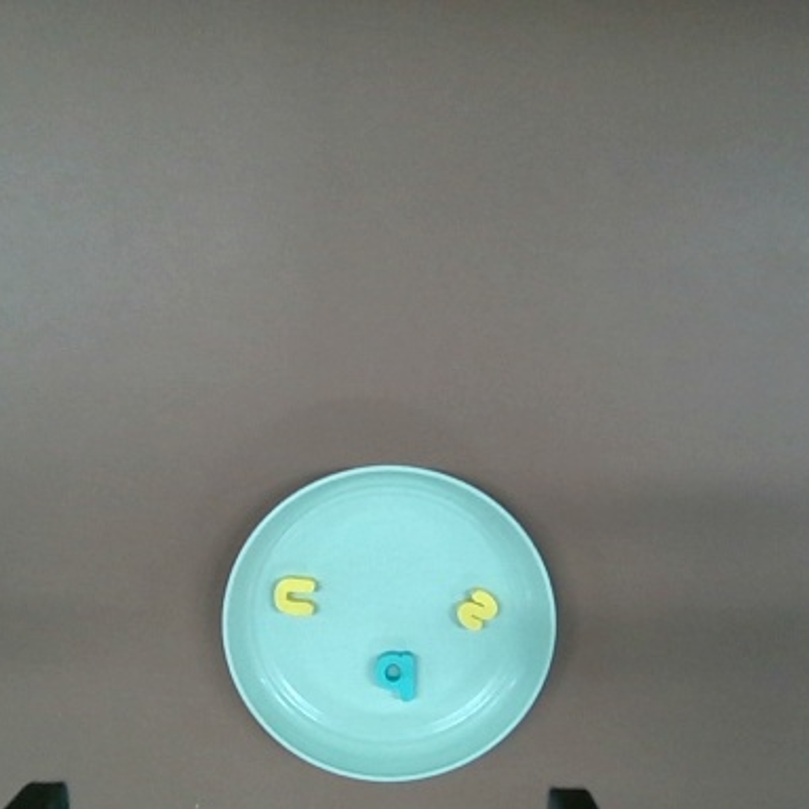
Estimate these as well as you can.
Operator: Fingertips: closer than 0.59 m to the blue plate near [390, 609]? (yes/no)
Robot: Yes.
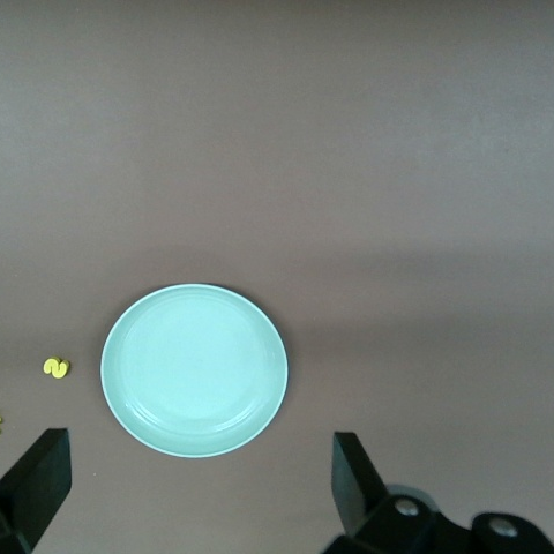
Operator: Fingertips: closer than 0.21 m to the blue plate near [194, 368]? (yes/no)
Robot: No.
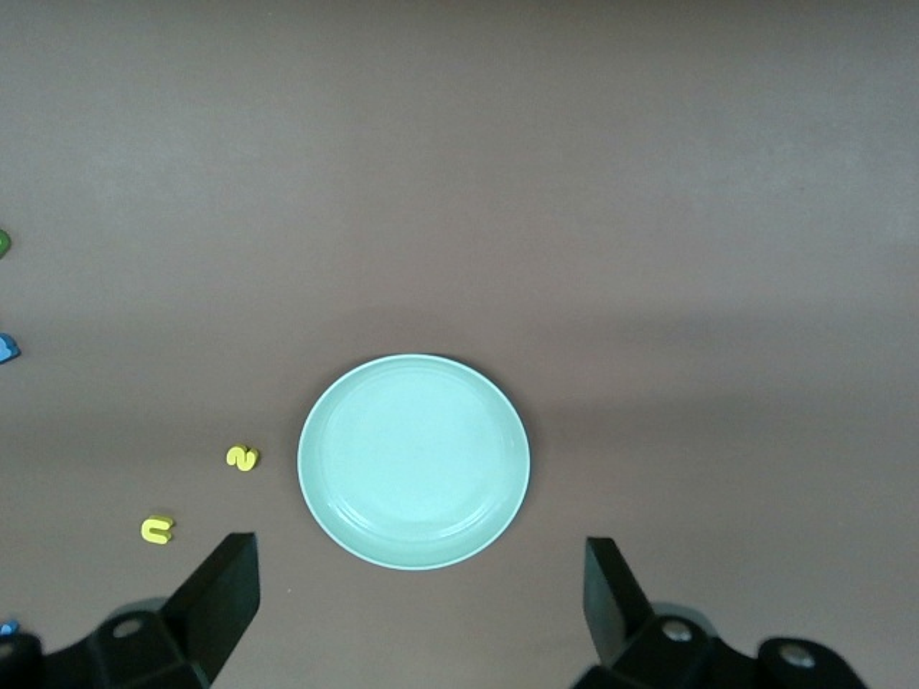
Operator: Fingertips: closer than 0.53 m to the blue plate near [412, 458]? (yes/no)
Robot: Yes.
